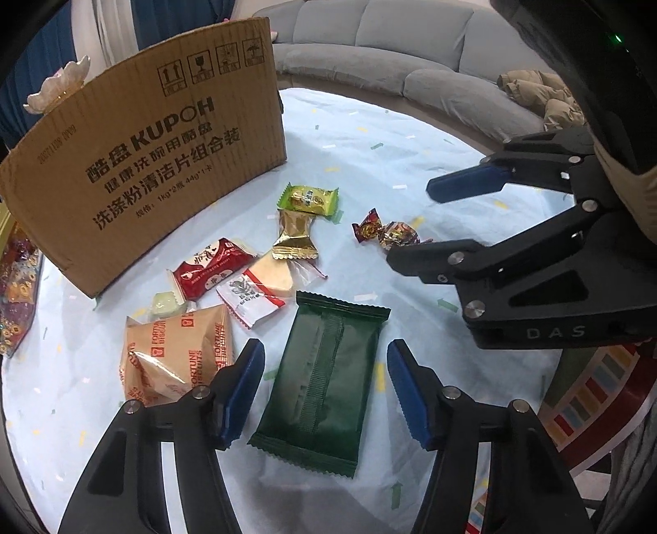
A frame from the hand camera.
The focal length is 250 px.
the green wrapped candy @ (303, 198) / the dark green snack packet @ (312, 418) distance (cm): 15.0
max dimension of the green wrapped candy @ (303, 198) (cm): 4.5
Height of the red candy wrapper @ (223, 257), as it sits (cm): 1.6
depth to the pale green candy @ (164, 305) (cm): 14.4
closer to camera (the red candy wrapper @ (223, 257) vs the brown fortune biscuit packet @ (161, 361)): brown fortune biscuit packet
